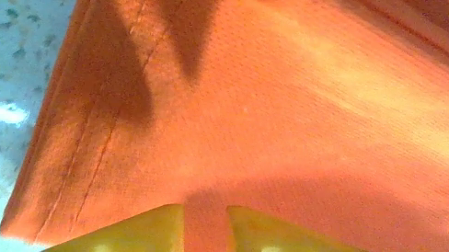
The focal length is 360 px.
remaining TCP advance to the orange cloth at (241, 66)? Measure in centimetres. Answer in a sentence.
The forward distance from the fingertips along the gripper's pointing direction to the orange cloth at (241, 66) is 2.2 centimetres.
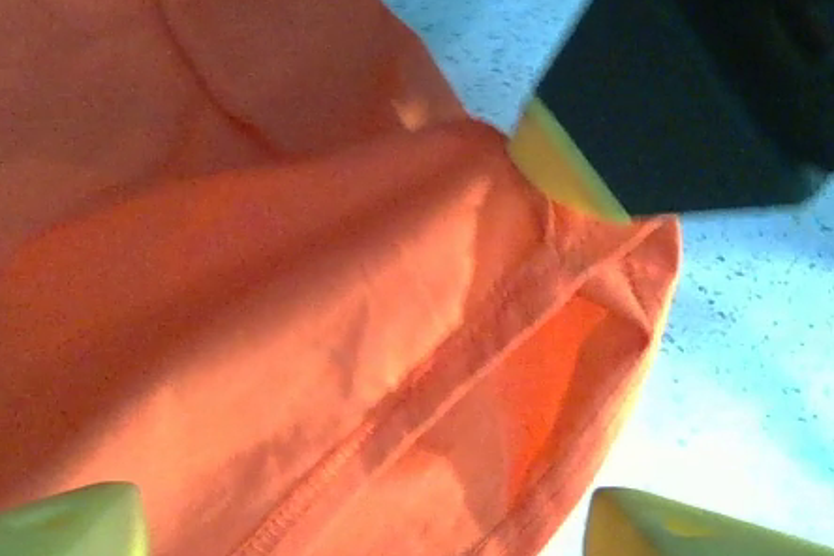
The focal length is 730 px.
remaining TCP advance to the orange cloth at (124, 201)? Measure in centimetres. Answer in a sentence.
The forward distance from the fingertips along the gripper's pointing direction to the orange cloth at (124, 201) is 17.0 centimetres.
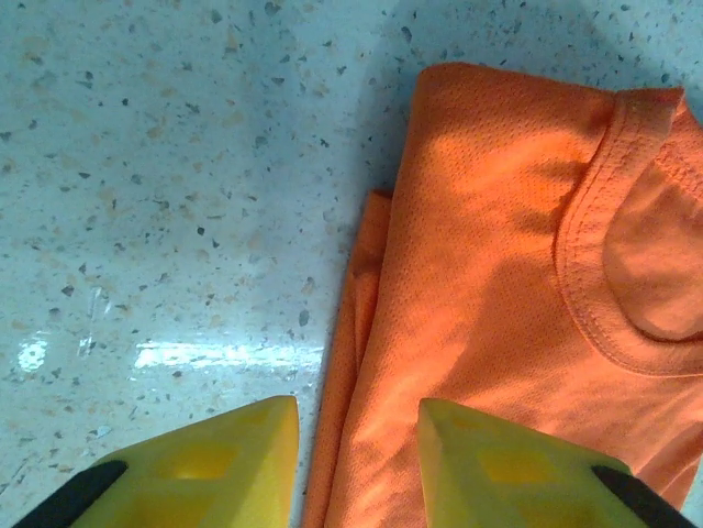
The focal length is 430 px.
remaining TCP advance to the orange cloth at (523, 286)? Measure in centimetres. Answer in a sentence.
The forward distance from the fingertips along the gripper's pointing direction to the orange cloth at (523, 286) is 5.4 centimetres.
